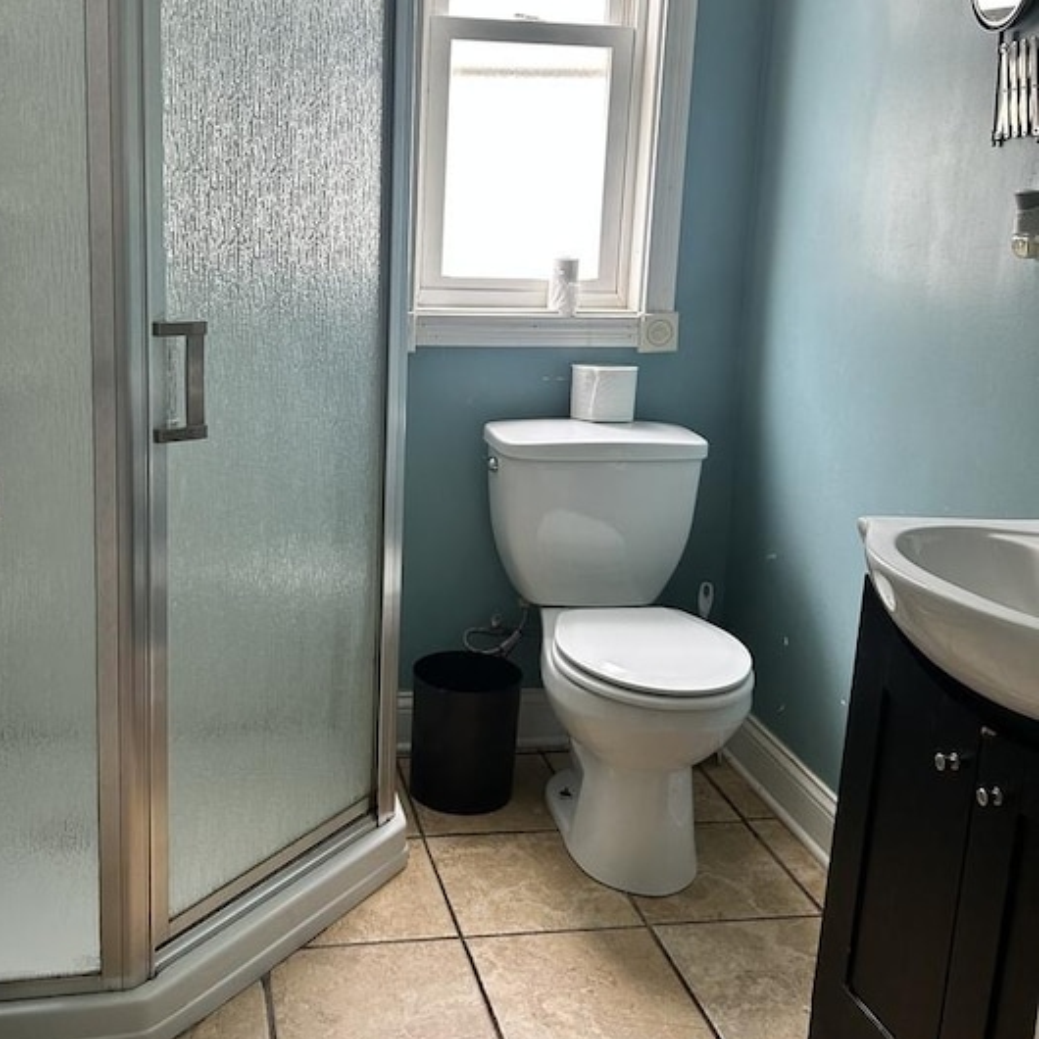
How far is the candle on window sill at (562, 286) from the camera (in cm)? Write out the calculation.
Edges: (566, 256), (561, 316)
Actual span ≈ 13.2 cm
Apparent span = sqrt((566 - 561)^2 + (316 - 256)^2) = 60 px
Focal length ≈ 1290 px
Depth = focal length * actual span / apparent span = 1290 * 13.2 / 60 = 283.8 cm
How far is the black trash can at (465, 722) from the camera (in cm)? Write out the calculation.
Edges: (467, 649), (462, 816)
Actual span ≈ 35.0 cm
Apparent span = sqrt((467 - 462)^2 + (816 - 649)^2) = 167 px
Depth = focal length * actual span / apparent span = 1290 * 35.0 / 167 = 270.4 cm
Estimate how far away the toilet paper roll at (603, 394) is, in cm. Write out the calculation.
Edges: (569, 394), (636, 394)
Actual span ≈ 14.5 cm
Apparent span = 636 - 569 = 67 px
Depth = focal length * actual span / apparent span = 1290 * 14.5 / 67 = 279.2 cm
